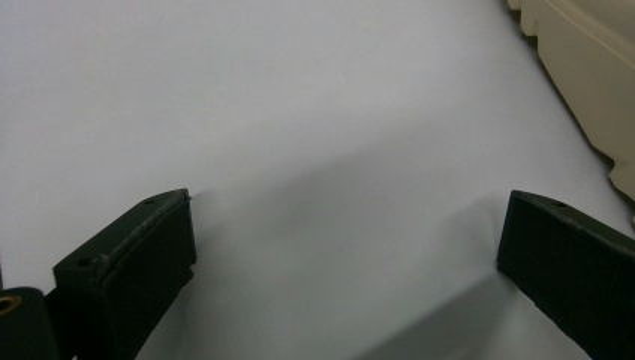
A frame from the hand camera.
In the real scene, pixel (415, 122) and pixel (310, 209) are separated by 54 millimeters, point to point.
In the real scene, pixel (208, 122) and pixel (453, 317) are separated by 110 millimeters, point to point.
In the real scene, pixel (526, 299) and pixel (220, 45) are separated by 146 millimeters, point to point.
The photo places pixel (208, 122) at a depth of 128 millimeters.
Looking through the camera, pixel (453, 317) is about 99 millimeters away.
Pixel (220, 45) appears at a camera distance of 143 millimeters.
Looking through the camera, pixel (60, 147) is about 124 millimeters away.
